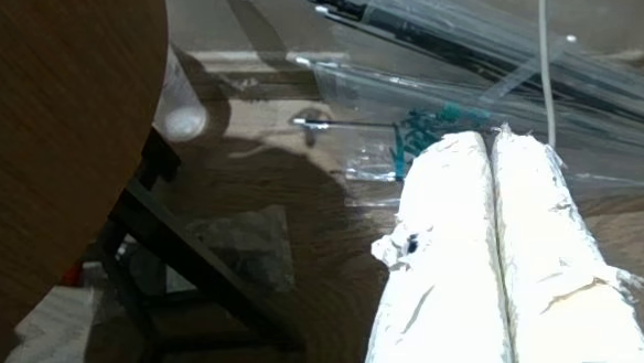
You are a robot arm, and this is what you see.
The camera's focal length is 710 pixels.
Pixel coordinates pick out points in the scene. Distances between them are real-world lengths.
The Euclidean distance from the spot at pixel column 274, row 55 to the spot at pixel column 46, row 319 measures 393 millimetres.
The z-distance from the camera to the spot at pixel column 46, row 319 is 839 millimetres.
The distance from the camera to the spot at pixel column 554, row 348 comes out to 75 millimetres.
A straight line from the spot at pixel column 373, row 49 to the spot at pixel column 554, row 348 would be 677 millimetres long.
